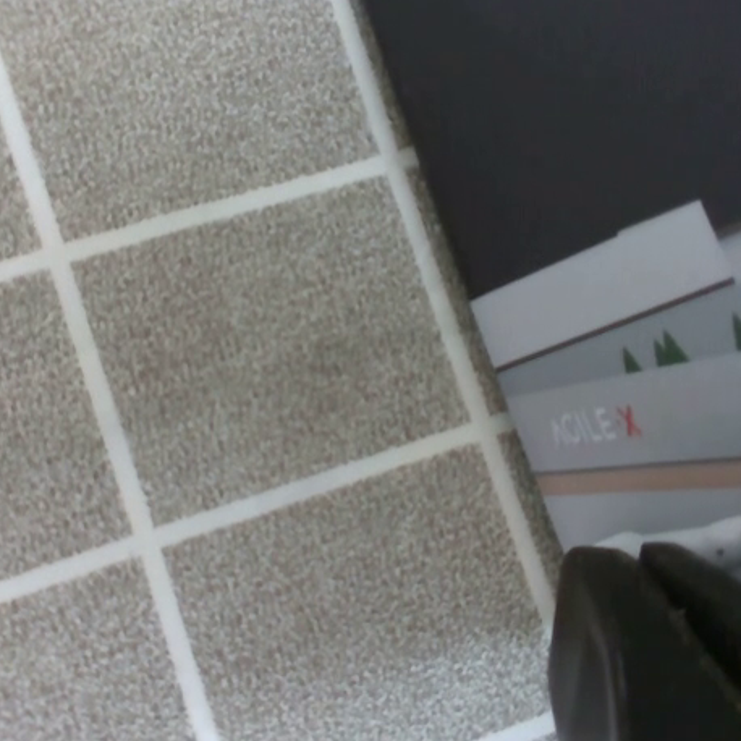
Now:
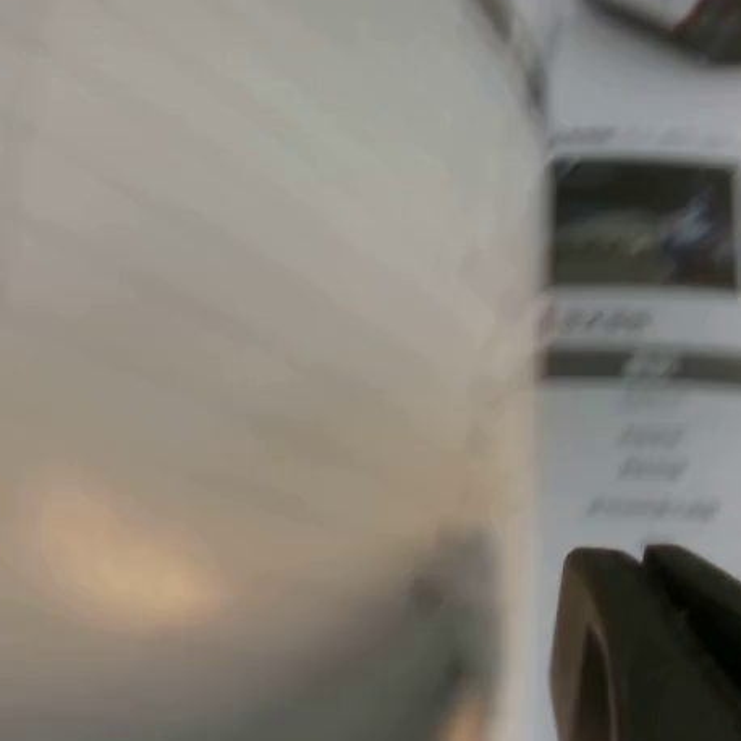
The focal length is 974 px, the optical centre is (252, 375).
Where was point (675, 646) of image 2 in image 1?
on the gripper
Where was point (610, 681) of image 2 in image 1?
on the gripper
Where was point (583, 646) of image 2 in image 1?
on the gripper
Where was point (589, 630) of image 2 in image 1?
on the gripper
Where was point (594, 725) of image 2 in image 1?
on the gripper
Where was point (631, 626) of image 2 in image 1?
on the gripper
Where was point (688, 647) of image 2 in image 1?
on the gripper
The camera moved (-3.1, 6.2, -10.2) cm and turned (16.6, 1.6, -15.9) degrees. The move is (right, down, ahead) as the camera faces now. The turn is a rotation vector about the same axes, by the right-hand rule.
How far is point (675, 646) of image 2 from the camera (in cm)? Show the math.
In image 1: it moves with the camera, so can't triangulate
Depth ≈ 8.6 cm
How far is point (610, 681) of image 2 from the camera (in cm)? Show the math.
In image 1: it moves with the camera, so can't triangulate
Depth ≈ 8.4 cm
